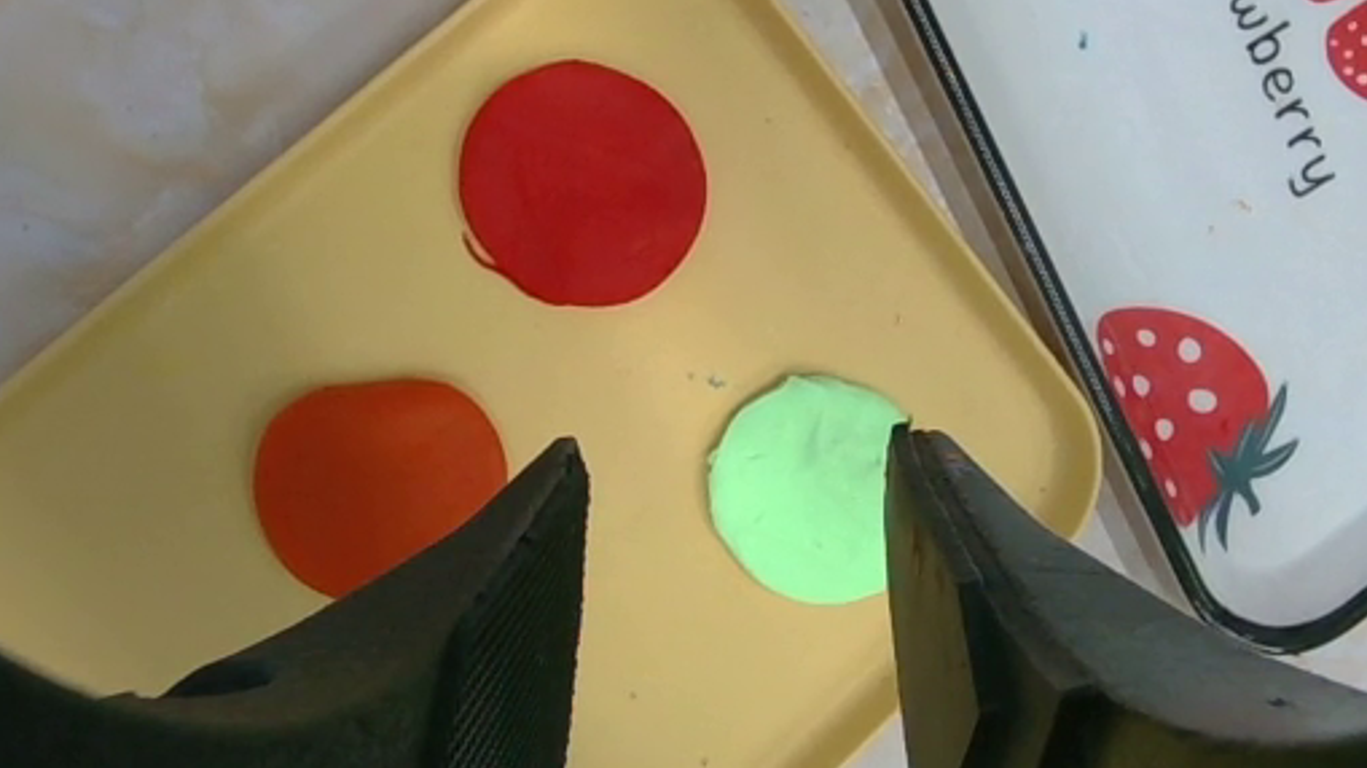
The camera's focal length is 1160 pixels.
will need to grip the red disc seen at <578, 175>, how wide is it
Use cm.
6 cm.
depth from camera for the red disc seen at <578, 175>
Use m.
0.30 m.
